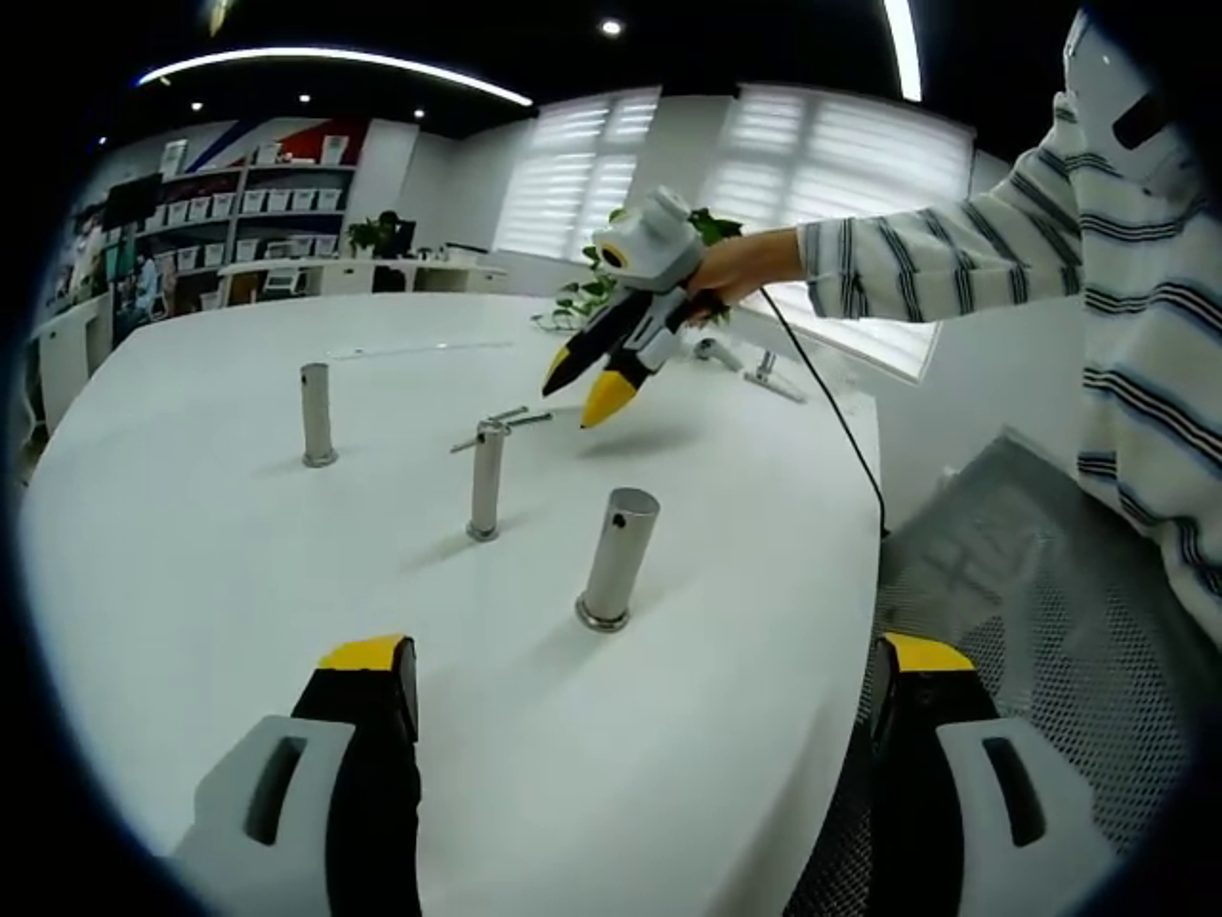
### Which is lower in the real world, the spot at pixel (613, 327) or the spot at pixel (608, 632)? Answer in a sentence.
Of the spot at pixel (613, 327) and the spot at pixel (608, 632), the spot at pixel (608, 632) is lower.

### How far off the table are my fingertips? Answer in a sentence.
The tool tip's height over the table is 0.044m.

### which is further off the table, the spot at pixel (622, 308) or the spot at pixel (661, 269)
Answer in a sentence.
Of the spot at pixel (622, 308) and the spot at pixel (661, 269), the spot at pixel (661, 269) is higher.

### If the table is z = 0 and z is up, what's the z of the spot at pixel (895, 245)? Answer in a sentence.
Relative to the table, the height of the spot at pixel (895, 245) is 0.248m.

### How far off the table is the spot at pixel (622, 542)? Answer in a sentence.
Relative to the table, the height of the spot at pixel (622, 542) is 0.051m.

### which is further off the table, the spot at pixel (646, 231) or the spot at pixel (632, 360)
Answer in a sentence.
The one that's higher is the spot at pixel (646, 231).

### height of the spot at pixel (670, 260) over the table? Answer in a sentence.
Relative to the table, the height of the spot at pixel (670, 260) is 0.165m.

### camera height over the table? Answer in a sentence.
The lens's height over the table is 0.143m.

